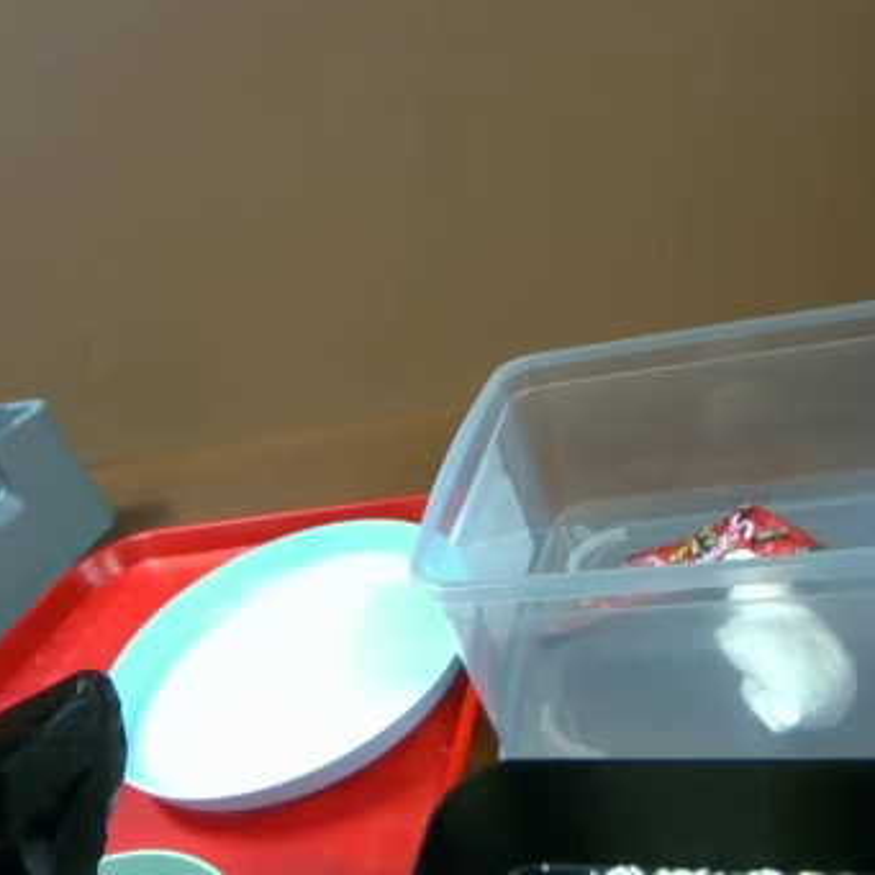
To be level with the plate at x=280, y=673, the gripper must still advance 23.5 cm.
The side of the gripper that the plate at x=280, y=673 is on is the left.
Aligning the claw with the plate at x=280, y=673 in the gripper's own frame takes 11.6 cm to the left and 20.7 cm down.
